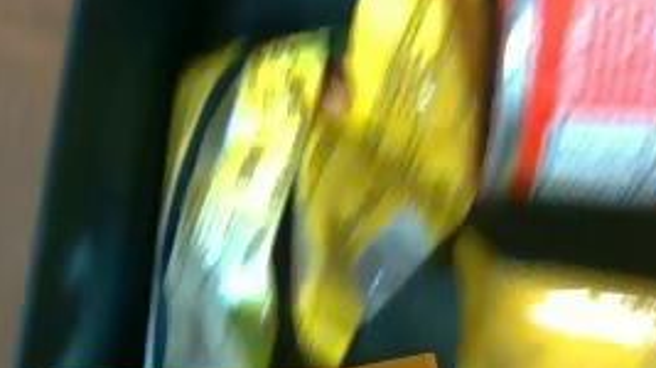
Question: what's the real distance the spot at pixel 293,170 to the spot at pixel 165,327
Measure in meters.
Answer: 0.049 m

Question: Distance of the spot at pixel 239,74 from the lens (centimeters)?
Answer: 19.7 cm

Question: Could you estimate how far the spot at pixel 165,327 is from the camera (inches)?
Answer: 7.4 in

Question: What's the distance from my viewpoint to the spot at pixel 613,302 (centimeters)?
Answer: 18.3 cm

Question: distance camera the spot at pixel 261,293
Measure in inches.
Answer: 7.8 in

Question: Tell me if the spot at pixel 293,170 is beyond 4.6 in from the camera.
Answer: yes

